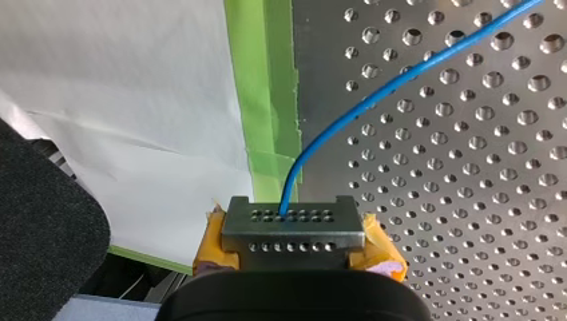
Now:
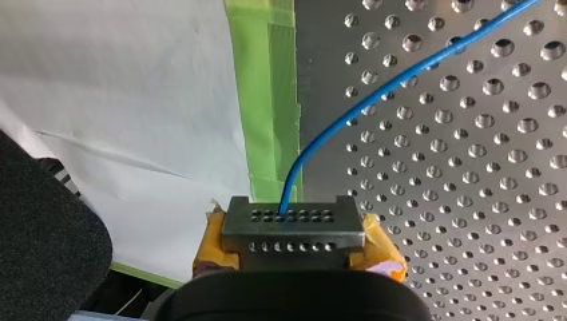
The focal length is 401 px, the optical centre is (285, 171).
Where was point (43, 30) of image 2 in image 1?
[28, 0]
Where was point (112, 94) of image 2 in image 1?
[102, 67]
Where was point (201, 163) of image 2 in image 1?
[196, 138]
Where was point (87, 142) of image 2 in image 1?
[80, 121]
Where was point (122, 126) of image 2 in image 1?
[114, 101]
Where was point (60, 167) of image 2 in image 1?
[55, 150]
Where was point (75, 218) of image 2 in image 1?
[71, 201]
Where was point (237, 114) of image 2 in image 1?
[231, 83]
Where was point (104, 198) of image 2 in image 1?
[100, 179]
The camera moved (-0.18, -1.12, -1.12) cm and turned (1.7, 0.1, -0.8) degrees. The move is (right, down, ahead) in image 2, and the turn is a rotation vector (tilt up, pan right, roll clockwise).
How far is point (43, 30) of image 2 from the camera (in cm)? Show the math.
Same point in image 1: (28, 0)
Lens distortion: small
With the camera's turn undone = (28, 0) rotated by (-1.7, -0.1, 0.8) degrees = (32, 10)
Parallax in y = 10 - 30 = -20 px
Pixels from centre = 10 - 171 = -161 px
Depth = (focal length * move down - pixels from centre * move ahead) / parallax = (401 * (-1.12) - (-161) * (-1.12)) / (-20) = (-449.12 - 180.32) / (-20) = -629.44 / (-20) = 31.5 cm
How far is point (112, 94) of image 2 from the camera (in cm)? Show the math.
Same point in image 1: (102, 67)
Lens distortion: small
With the camera's turn undone = (102, 67) rotated by (-1.7, -0.1, 0.8) degrees = (104, 77)
Parallax in y = 77 - 94 = -17 px
Pixels from centre = 77 - 171 = -94 px
Depth = (focal length * move down - pixels from centre * move ahead) / parallax = (401 * (-1.12) - (-94) * (-1.12)) / (-17) = (-449.12 - 105.28) / (-17) = -554.4 / (-17) = 32.6 cm
